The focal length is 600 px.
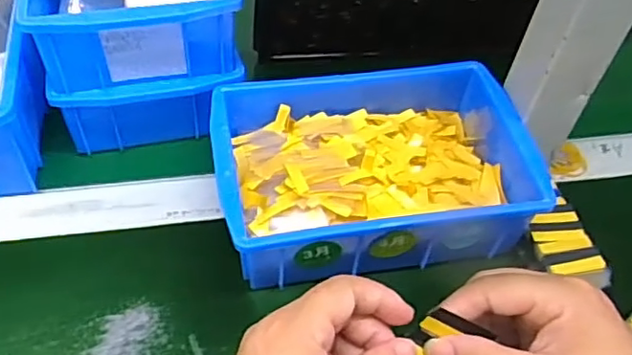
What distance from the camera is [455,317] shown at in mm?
278

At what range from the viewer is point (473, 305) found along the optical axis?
0.921 ft

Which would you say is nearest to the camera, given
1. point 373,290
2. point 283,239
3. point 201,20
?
point 373,290

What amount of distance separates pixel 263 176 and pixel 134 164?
12.1cm

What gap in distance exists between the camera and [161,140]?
0.445m

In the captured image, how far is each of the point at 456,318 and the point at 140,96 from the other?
0.256 meters

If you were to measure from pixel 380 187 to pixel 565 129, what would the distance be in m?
0.131

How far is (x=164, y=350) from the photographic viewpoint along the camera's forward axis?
34.6cm

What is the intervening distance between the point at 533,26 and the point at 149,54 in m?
0.246

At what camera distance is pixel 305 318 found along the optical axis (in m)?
0.255

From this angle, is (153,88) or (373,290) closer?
(373,290)

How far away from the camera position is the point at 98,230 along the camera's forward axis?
1.337 ft

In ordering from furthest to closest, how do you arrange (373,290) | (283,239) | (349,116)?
1. (349,116)
2. (283,239)
3. (373,290)

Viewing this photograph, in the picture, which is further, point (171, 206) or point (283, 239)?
point (171, 206)

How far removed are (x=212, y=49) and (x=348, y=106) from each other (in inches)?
4.07

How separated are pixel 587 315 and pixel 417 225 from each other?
11.4 centimetres

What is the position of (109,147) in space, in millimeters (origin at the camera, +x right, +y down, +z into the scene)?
(-151, -21, 440)

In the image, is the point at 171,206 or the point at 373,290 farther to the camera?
the point at 171,206

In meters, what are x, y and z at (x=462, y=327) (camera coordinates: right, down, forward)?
(0.068, 0.070, 0.278)

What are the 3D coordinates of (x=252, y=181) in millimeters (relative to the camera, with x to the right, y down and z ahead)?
(-42, 3, 395)

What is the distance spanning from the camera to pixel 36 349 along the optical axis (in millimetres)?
342

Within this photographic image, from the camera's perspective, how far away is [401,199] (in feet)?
1.264

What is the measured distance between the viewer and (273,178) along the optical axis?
15.49 inches
